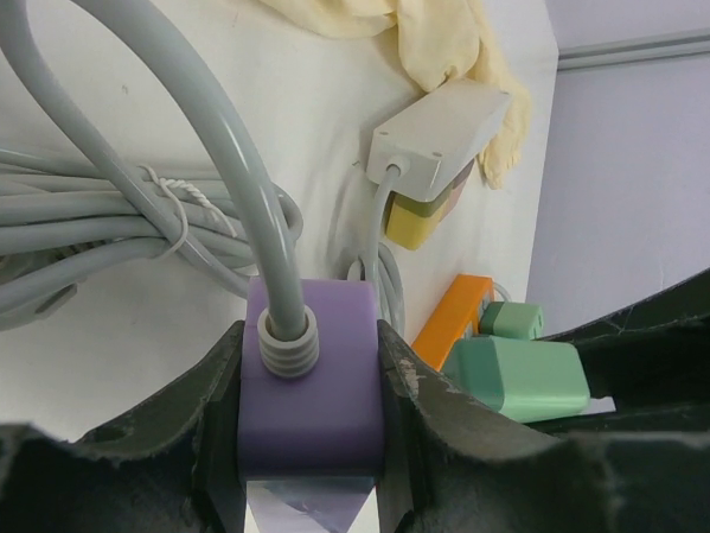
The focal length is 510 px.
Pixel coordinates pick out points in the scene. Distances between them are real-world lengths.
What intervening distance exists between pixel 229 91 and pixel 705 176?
762 millimetres

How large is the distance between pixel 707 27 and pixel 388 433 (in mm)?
892

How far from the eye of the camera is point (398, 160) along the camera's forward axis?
304 millimetres

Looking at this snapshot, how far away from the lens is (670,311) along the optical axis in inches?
7.76

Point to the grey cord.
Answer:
(199,124)

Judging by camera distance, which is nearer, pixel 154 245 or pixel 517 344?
pixel 154 245

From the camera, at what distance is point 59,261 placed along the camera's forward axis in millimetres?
137

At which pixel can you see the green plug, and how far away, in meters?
(517, 380), 0.181 meters

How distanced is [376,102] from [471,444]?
0.303m

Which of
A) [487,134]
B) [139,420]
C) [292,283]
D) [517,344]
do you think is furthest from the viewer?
[487,134]

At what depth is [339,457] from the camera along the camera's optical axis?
4.21 inches

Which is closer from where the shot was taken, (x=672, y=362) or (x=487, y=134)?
(x=672, y=362)

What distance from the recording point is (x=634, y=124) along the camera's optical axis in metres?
0.811

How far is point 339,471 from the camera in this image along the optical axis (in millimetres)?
109

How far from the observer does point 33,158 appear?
0.503ft

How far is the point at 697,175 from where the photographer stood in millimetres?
757

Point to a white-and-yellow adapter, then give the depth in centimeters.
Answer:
(432, 153), 30.7 centimeters

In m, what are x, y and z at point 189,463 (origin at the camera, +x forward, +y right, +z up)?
(0.066, -0.022, -0.026)

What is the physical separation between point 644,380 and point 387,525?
0.154 m

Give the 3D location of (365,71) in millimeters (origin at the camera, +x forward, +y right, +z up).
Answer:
(325, 6, 123)
